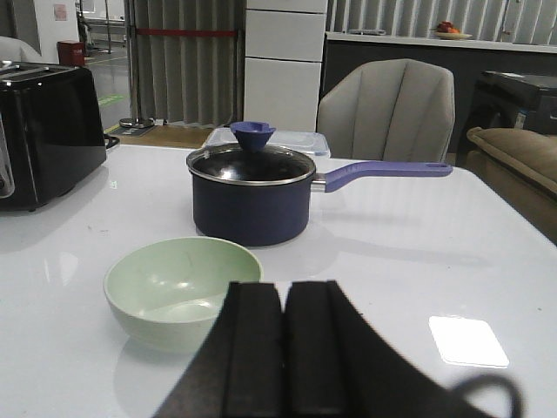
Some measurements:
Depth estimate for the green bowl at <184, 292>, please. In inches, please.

Measured from the camera, the green bowl at <184, 292> is 17.7 in away.

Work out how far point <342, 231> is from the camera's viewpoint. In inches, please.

The camera is separated from point <342, 231> by 23.4 in.

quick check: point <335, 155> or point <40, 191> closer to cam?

Of point <335, 155> and point <40, 191>, the shallower in depth is point <40, 191>.

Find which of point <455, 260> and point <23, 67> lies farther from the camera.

Of the pair point <455, 260> and point <23, 67>, the one farther out is point <23, 67>.

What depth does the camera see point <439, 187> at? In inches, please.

Seen from the camera, point <439, 187> lies at a depth of 30.0 in.

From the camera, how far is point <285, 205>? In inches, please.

In this image, the depth of point <285, 205> is roughly 20.8 in.

